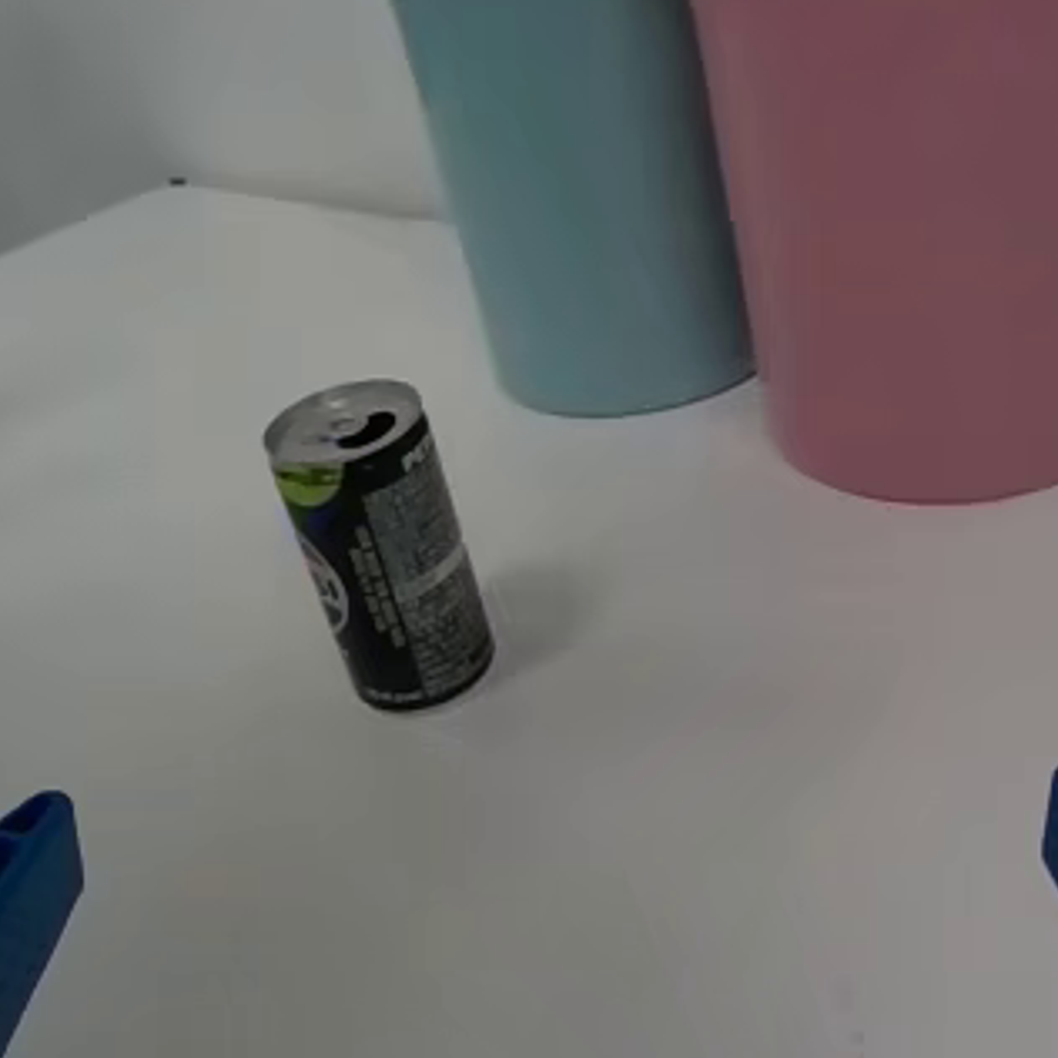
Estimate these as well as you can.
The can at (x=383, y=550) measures 5cm across.
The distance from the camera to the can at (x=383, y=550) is 42cm.
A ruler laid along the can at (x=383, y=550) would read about 11cm.
